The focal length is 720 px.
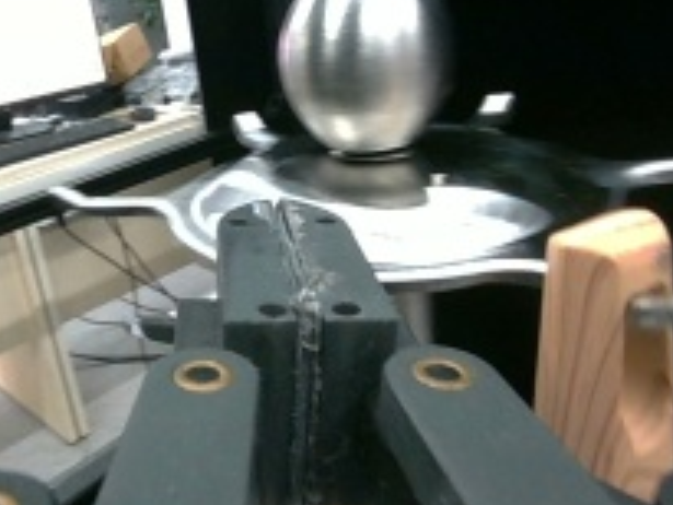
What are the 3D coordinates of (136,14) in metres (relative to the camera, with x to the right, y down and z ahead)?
(-1.308, -1.556, 4.436)

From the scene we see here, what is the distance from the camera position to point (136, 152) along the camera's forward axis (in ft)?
4.33

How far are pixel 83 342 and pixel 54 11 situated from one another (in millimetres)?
1042

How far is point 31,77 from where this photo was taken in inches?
69.25

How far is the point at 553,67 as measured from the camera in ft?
4.02

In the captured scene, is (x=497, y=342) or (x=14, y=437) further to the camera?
(x=14, y=437)

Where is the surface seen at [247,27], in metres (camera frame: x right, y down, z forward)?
(-0.177, -0.443, 1.373)

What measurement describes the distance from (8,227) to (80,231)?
598 millimetres

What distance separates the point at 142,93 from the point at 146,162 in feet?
2.63

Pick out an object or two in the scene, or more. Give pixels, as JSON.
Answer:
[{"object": "wooden handle", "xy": [605, 352]}, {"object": "shiny ball", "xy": [369, 57]}]

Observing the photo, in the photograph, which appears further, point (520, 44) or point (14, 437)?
point (14, 437)

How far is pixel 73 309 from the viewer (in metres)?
1.71

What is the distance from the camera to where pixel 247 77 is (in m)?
1.41

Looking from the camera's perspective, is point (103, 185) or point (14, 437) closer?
point (103, 185)

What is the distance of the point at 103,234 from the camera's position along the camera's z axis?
169.4 cm

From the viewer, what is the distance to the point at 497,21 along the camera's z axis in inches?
49.26

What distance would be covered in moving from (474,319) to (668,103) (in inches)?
20.51

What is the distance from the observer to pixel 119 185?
1196mm
